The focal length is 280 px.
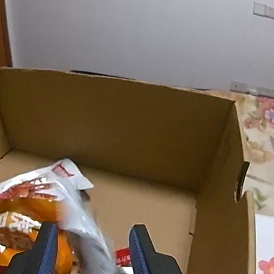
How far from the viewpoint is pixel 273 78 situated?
1844 mm

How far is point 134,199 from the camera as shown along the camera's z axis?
1.012 ft

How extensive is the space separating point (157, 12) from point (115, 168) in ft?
5.600

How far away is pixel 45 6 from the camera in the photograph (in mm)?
1859

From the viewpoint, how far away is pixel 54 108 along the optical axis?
1.034 ft

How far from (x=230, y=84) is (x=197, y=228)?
1.881 metres

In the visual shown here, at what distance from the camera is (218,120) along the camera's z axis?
0.895ft

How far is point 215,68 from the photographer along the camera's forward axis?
191.4cm

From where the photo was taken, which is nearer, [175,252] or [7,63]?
[175,252]

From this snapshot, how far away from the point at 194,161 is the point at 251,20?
1.765 metres

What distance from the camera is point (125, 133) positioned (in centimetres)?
30.9

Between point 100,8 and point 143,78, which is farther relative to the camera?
point 143,78

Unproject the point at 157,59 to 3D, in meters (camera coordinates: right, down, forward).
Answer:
(0.159, -0.568, 1.960)

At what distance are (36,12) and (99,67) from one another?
679 mm

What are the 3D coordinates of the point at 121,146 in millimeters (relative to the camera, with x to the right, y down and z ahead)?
(-17, 11, 318)

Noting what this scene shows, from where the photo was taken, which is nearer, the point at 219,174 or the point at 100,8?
the point at 219,174

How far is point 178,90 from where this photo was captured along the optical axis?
0.884ft

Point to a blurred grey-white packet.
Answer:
(91, 244)
